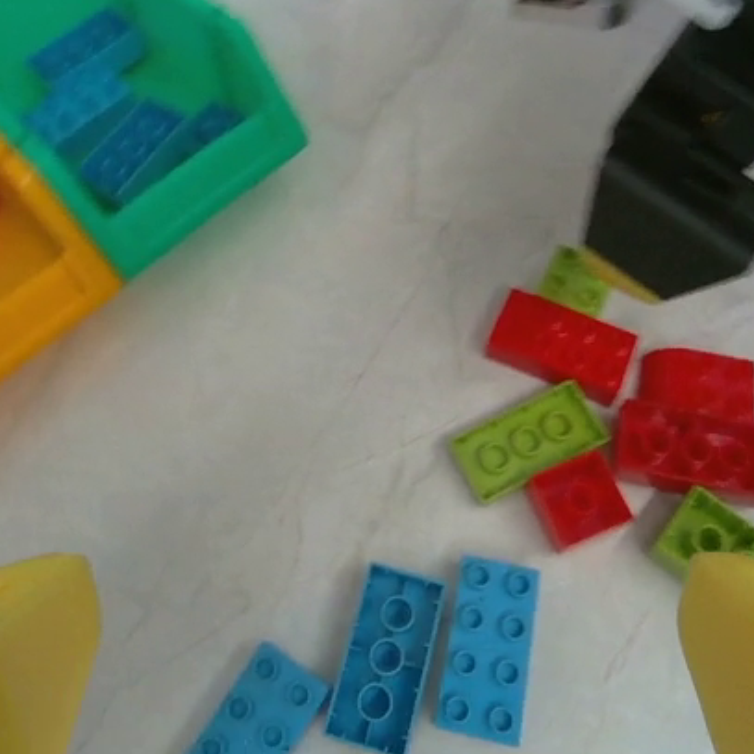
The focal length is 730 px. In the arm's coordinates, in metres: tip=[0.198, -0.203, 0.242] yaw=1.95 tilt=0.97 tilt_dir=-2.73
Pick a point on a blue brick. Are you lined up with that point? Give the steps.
Blue brick: at (386, 662)
Going straight down, the gripper lands at: (409, 680)
Error right in the image ≈ -0.008 m
Error up in the image ≈ 0.006 m
Image right, in the arm's axes = (cos(yaw), sin(yaw)) = (cos(1.95), sin(1.95)) = (-0.370, 0.929)
Image up, in the arm's axes = (-sin(yaw), cos(yaw)) = (-0.929, -0.370)
Move = error right × image right + error up × image up = -0.008 × (-0.370, 0.929) + 0.006 × (-0.929, -0.370) = (-0.003, -0.010) m
Target = tip + move = (0.198, -0.203) + (-0.003, -0.010) = (0.195, -0.213) m
Distance to move = √((-0.003)² + (-0.010)²) = 0.010 m
Lined up (within 0.02 m)? 0.010 < 0.02, so yes
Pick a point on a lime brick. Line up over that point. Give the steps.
Lime brick: at (551, 427)
Going straight down, the gripper lands at: (409, 680)
Error right in the image ≈ 0.065 m
Error up in the image ≈ 0.102 m
Image right, in the arm's axes = (cos(yaw), sin(yaw)) = (cos(1.95), sin(1.95)) = (-0.370, 0.929)
Image up, in the arm's axes = (-sin(yaw), cos(yaw)) = (-0.929, -0.370)
Move = error right × image right + error up × image up = 0.065 × (-0.370, 0.929) + 0.102 × (-0.929, -0.370) = (-0.119, 0.023) m
Target = tip + move = (0.198, -0.203) + (-0.119, 0.023) = (0.079, -0.180) m
Distance to move = √((-0.119)² + 0.023²) = 0.121 m
Lined up before moving (within 0.02 m)? 0.121 ≥ 0.02, so no
